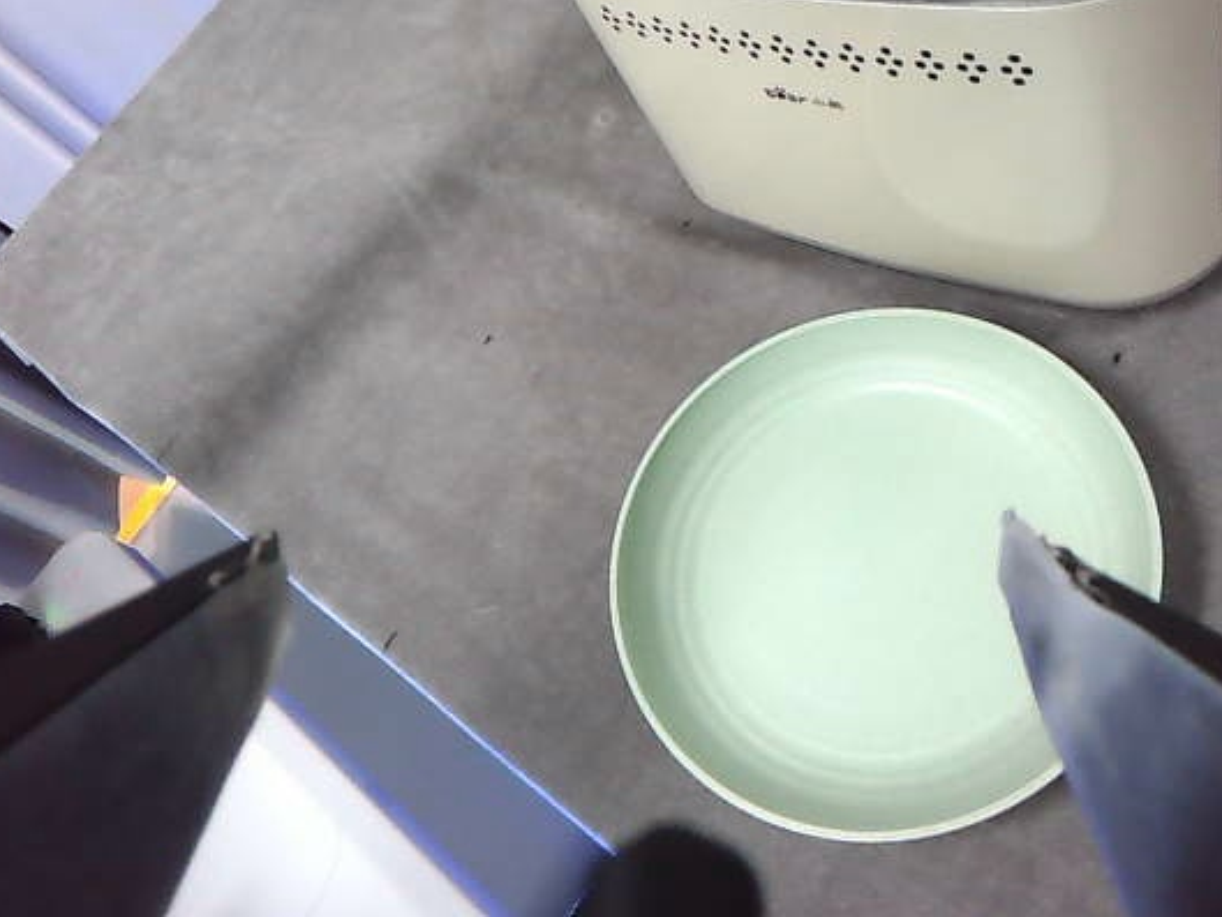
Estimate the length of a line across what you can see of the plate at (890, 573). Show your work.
Physical size ≈ 20.5 cm
Edges: (737, 809), (1013, 331)
Size in pixels = √((1013 − 737)² + (809 − 331)²) = 552 px
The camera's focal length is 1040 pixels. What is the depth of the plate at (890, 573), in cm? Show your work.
Distance = focal length × physical size / size in pixels = 1040 × 20.5 / 552 = 38.6 cm
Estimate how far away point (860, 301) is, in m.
0.458
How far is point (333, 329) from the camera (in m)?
0.595
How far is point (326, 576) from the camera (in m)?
0.504
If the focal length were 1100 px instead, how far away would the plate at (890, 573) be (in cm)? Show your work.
Distance = focal length × physical size / size in pixels = 1100 × 20.5 / 552 = 40.9 cm
